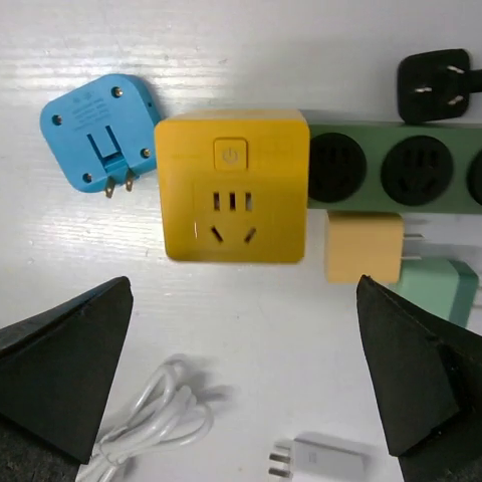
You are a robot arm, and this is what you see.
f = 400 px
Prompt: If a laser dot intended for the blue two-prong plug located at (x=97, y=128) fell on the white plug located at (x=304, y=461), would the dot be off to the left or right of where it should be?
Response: right

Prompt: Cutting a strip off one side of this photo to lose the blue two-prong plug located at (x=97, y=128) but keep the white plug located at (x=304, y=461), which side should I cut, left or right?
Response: left

